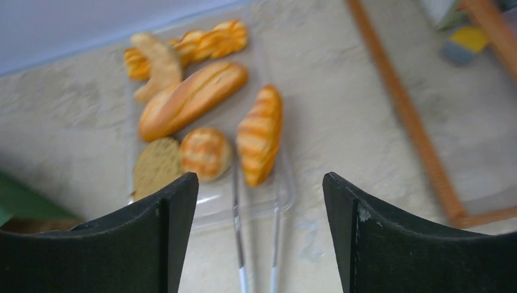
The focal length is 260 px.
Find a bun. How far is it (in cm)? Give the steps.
Location: (207, 158)
Edges: (185, 171), (224, 136)
Size in the image = sqrt((224 - 185)^2 + (171 - 136)^2) = 52 px
Real size: about 7.4 cm
Distance = focal length * real size / size in the image = 260 * 7.4 / 52 = 37.0 cm
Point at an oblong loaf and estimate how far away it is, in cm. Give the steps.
Location: (180, 103)
Edges: (139, 131), (239, 64)
Size in the image = sqrt((239 - 139)^2 + (131 - 64)^2) = 120 px
Real size: about 18.8 cm
Distance = focal length * real size / size in the image = 260 * 18.8 / 120 = 40.7 cm
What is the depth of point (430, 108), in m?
0.386
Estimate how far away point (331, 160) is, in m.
0.385
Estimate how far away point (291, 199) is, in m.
0.375
